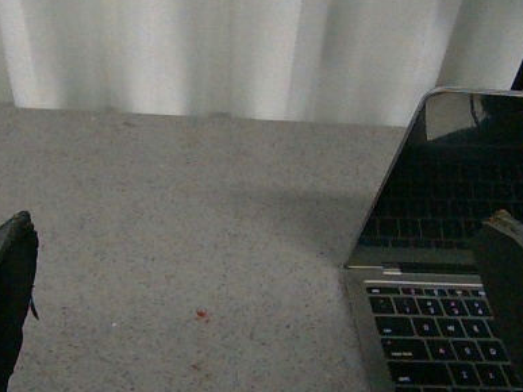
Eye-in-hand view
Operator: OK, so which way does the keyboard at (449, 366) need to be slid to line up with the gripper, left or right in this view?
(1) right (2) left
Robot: 2
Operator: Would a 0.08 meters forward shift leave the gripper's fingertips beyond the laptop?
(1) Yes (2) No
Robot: 2
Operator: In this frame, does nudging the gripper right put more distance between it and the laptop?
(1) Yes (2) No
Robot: 2
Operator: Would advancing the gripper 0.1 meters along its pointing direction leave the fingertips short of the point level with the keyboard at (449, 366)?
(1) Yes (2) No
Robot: 1
